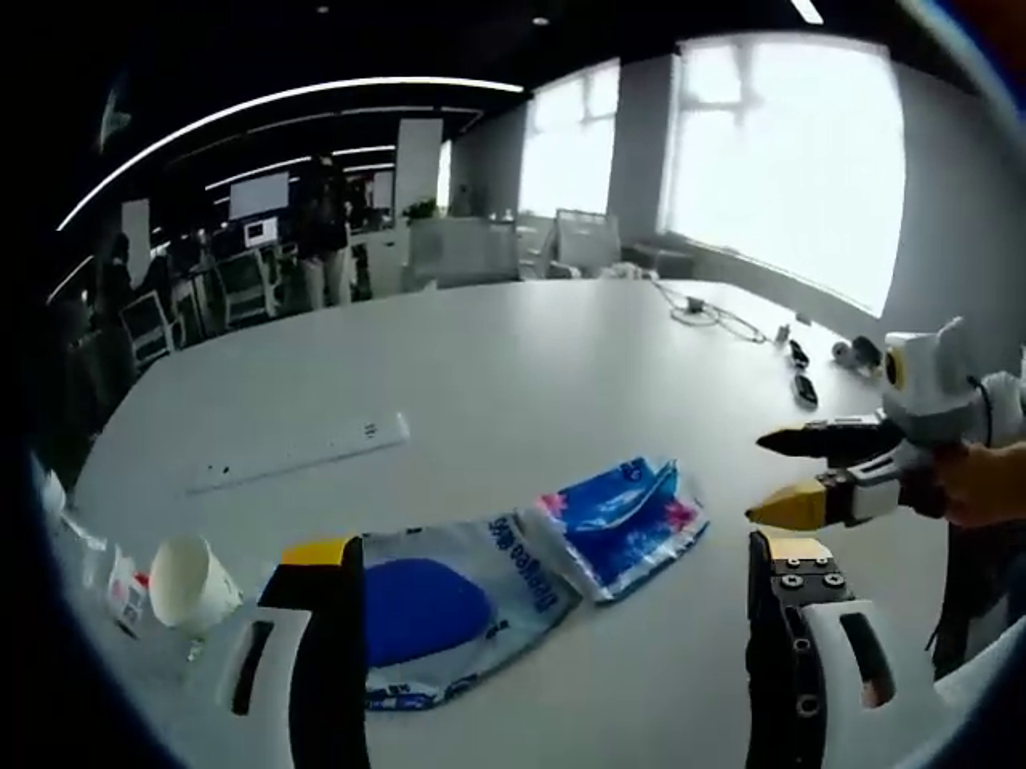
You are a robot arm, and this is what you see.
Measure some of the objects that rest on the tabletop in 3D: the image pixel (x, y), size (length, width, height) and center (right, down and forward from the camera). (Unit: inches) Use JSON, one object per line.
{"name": "blue white plastic package", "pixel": [608, 532], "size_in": [6.3, 4.1, 1.5], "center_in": [3.5, 4.0, 9.8]}

